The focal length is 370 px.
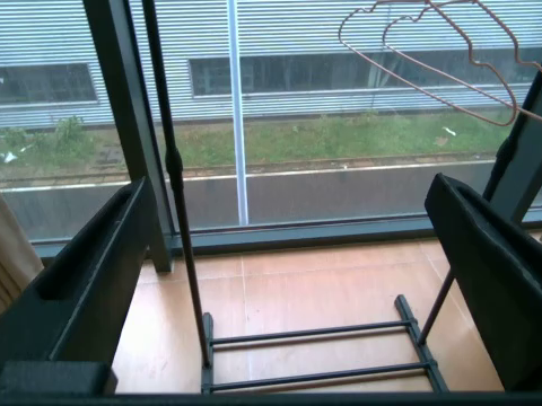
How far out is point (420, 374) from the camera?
1.188 m

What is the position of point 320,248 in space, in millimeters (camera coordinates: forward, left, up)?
(1599, -208, -197)

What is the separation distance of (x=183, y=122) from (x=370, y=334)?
98.7 cm

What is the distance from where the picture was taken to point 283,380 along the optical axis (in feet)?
3.809

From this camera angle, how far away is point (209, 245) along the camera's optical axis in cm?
154.4

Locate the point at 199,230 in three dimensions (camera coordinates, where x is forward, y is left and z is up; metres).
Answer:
(1.577, 0.309, -0.118)

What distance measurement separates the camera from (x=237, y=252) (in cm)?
157.3

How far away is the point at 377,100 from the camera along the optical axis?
1312 millimetres

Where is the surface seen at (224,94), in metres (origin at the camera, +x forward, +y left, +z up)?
(1.241, 0.160, 0.367)

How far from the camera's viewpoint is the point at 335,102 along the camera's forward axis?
4.283ft

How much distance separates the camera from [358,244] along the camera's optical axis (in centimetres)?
161.3

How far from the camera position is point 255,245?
155.9 cm

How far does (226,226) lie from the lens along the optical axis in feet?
5.219
